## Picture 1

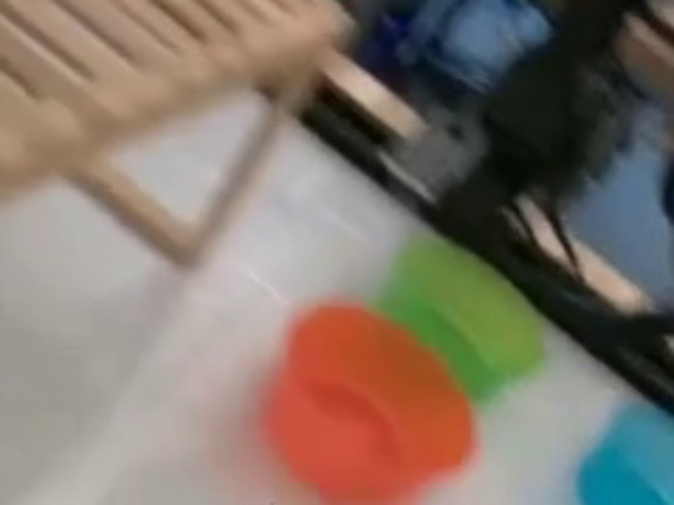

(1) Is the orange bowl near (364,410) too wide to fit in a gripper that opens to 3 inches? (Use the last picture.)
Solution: Yes.
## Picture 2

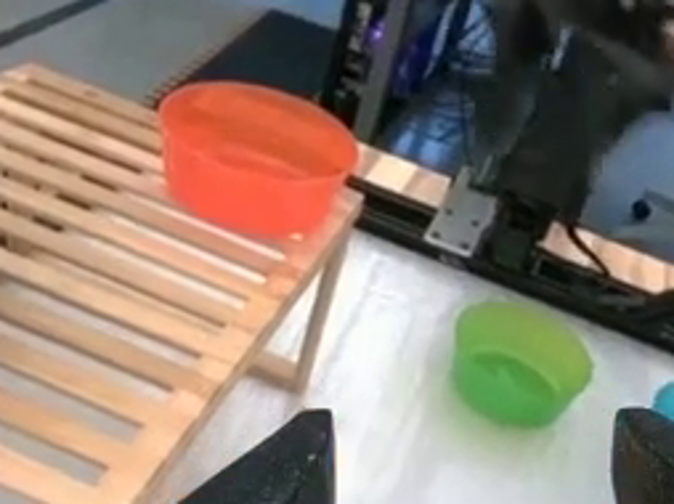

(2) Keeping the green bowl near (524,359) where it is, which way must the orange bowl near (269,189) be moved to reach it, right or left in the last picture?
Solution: right
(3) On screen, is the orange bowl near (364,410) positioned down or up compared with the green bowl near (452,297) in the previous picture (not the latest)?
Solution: down
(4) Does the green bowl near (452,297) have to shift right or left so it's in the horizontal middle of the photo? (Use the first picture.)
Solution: left
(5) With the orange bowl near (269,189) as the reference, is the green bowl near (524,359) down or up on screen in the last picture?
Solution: down
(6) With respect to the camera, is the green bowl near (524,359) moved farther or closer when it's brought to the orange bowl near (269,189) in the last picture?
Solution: closer
